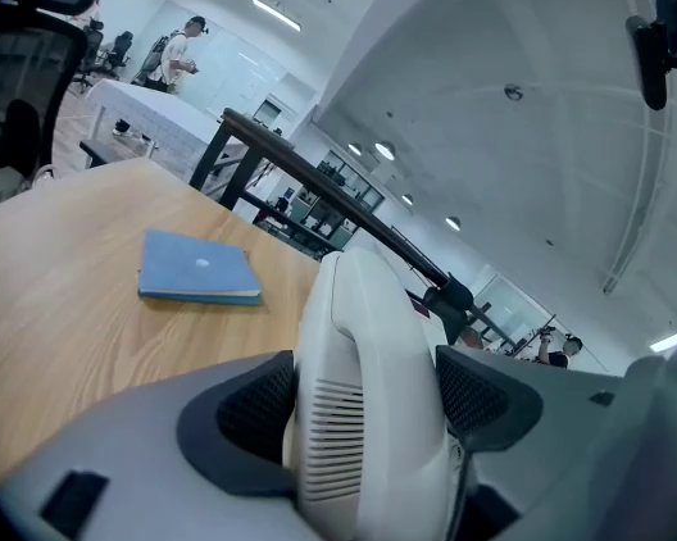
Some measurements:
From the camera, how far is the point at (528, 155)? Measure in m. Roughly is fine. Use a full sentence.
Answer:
The point at (528, 155) sits 1.85 metres from the camera.
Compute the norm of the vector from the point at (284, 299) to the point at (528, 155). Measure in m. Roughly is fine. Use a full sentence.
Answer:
A string stretched from the point at (284, 299) to the point at (528, 155) would measure 3.81 metres.
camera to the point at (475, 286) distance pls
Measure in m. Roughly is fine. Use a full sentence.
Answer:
The picture puts the point at (475, 286) at a depth of 5.43 metres.
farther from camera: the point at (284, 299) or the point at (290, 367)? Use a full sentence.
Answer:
Between the point at (290, 367) and the point at (284, 299), the one that lies farther from the camera is the point at (284, 299).
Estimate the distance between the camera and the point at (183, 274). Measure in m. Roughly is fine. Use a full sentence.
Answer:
The z-distance from the camera to the point at (183, 274) is 0.29 metres.
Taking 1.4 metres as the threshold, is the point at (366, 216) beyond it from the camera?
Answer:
no
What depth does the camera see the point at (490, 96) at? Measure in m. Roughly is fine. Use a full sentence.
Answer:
The z-distance from the camera to the point at (490, 96) is 1.55 metres.
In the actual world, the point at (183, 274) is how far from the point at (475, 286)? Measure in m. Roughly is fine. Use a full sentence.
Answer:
The straight-line distance between the point at (183, 274) and the point at (475, 286) is 6.99 metres.
